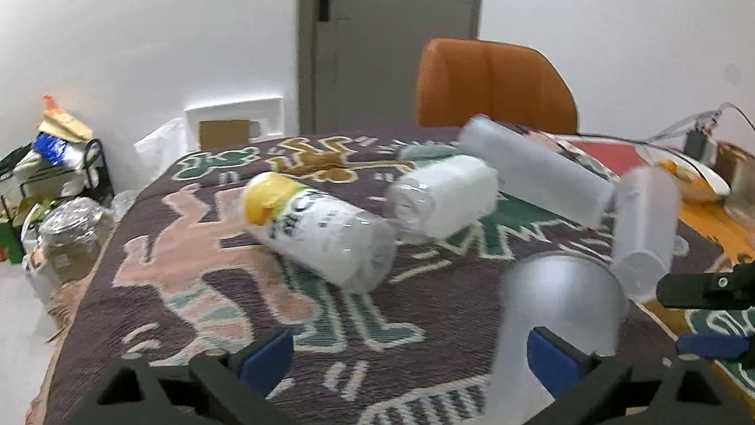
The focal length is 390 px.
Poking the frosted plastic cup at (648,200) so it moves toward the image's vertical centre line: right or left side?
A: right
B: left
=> A
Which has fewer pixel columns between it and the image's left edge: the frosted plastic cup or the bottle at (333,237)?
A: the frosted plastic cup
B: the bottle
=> B
